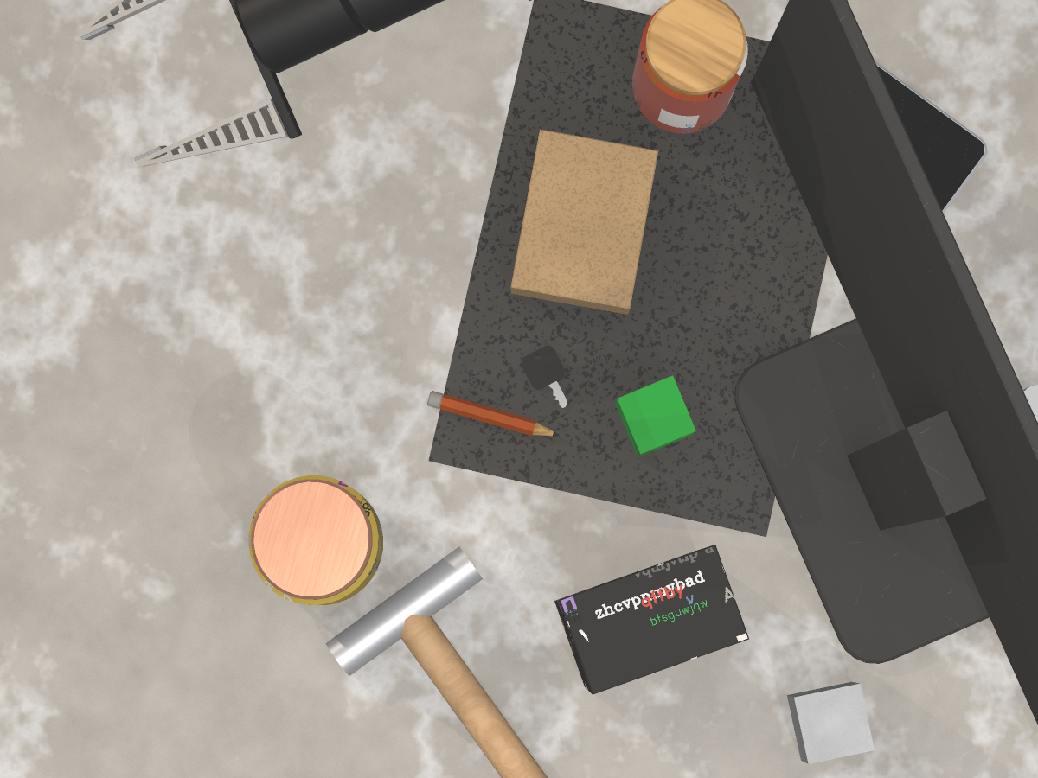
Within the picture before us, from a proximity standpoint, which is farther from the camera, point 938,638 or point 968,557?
point 938,638

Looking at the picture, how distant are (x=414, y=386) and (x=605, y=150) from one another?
20.5 cm

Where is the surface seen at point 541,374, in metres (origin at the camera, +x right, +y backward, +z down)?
(0.016, -1.793, -0.010)

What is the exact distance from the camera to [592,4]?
1.818m

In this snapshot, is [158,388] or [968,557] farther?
[158,388]

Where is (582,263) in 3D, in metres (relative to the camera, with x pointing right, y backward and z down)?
(0.042, -1.768, -0.084)

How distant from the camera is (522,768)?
1750 mm

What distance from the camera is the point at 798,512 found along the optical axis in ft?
5.839

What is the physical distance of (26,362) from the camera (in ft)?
5.893

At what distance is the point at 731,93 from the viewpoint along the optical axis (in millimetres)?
1732

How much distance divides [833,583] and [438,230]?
0.359m

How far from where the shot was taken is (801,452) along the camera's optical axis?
1783 mm

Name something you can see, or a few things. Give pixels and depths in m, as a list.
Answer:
- hammer (438, 658): 1.755 m
- jar (316, 540): 1.692 m

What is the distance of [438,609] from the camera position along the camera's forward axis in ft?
5.792

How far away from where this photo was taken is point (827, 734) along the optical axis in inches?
68.24

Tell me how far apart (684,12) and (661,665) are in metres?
0.412

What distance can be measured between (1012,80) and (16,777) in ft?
2.704
